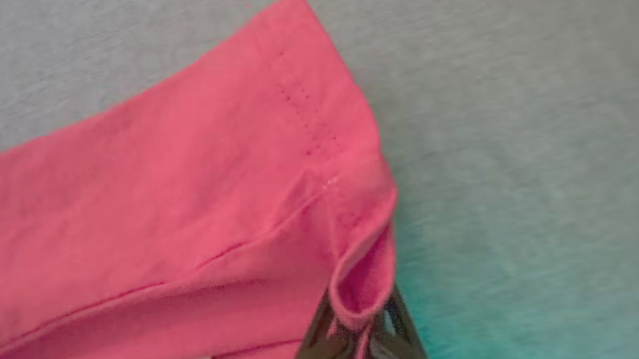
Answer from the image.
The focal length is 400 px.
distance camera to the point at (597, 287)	0.091 m.
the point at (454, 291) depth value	0.100 m.
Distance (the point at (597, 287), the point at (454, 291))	0.036 m.
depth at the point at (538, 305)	0.093 m.
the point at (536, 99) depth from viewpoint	0.119 m.
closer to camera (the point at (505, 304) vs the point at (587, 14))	The point at (505, 304).
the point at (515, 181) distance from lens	0.109 m.
